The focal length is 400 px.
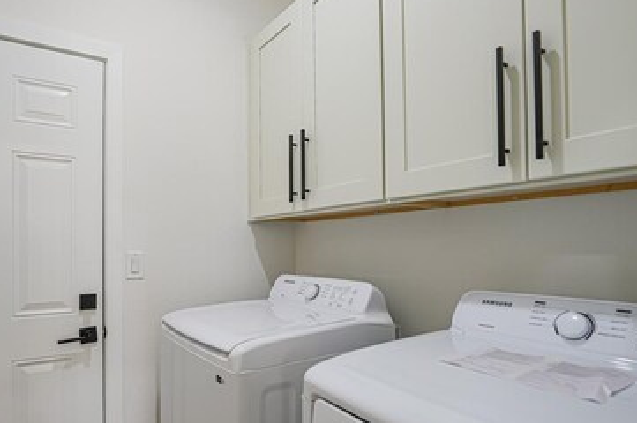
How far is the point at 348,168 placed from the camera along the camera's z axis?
58.9 inches

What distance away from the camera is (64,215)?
1.51m

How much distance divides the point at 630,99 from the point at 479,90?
0.32m

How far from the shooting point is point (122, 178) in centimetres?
166

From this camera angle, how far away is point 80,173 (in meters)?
1.56

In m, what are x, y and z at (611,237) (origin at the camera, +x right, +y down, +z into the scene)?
(0.76, 0.08, 1.20)

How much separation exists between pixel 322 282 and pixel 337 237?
1.16 ft

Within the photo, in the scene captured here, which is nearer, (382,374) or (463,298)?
(382,374)

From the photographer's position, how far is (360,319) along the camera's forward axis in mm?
1395

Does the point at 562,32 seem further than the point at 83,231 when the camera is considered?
No

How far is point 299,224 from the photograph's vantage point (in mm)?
2253

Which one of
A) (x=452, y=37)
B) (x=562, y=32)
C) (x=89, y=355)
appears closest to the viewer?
(x=562, y=32)

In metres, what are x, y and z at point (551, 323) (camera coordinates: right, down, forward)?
(0.58, 0.30, 1.11)

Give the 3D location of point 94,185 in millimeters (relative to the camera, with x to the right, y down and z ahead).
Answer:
(-957, -103, 1588)

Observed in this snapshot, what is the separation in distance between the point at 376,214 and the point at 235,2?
4.33 feet

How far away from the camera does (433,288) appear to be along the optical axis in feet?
5.19

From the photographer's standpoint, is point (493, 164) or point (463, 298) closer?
point (493, 164)

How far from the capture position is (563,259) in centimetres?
128

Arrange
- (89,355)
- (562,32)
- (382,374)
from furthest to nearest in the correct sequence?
(89,355) → (562,32) → (382,374)

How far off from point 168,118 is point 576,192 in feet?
5.18

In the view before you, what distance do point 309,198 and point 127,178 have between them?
81 cm

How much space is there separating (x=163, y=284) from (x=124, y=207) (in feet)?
1.28

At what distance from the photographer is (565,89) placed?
1.02m
